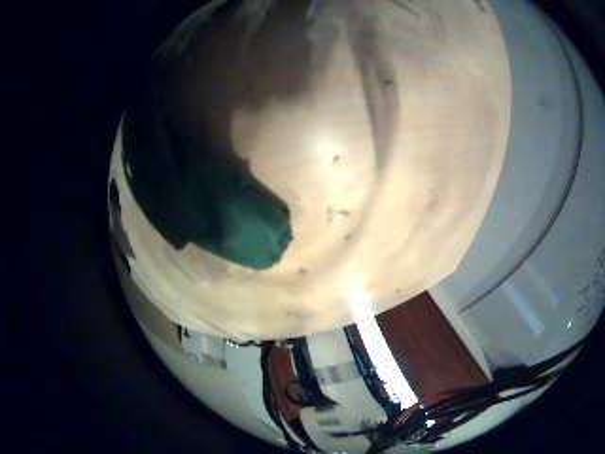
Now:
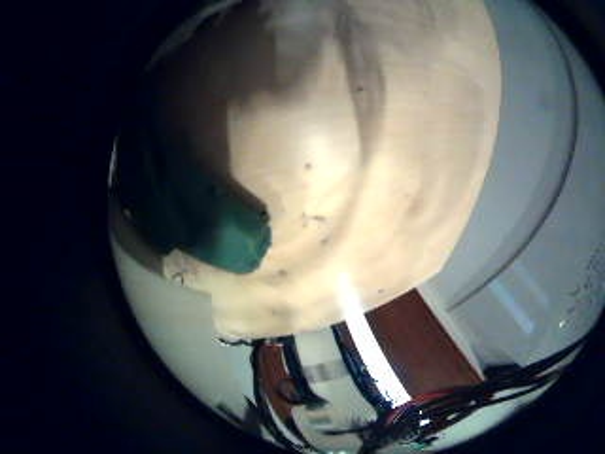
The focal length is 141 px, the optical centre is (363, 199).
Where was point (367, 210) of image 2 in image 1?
[387, 207]
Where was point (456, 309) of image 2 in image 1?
[467, 310]
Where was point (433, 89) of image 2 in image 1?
[448, 88]
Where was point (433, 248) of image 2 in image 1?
[449, 247]
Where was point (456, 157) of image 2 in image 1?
[472, 154]
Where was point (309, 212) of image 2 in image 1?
[333, 207]
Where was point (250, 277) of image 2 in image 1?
[270, 273]
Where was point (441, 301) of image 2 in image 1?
[453, 303]
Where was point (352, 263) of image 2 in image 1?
[370, 261]
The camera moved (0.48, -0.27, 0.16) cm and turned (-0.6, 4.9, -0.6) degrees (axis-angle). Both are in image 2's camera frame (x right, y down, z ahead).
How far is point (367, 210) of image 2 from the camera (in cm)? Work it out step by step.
Same point in image 1: (387, 207)
Lens distortion: small
Without the rotation = (387, 207) rotated by (0.6, -4.9, 0.6) degrees = (375, 206)
Disparity in x = 375 - 367 = 8 px, too small to triangulate
Depth ~ 9.2 cm
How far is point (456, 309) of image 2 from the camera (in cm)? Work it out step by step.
Same point in image 1: (467, 310)
Lens distortion: too large to triangulate
Depth ~ 80.1 cm
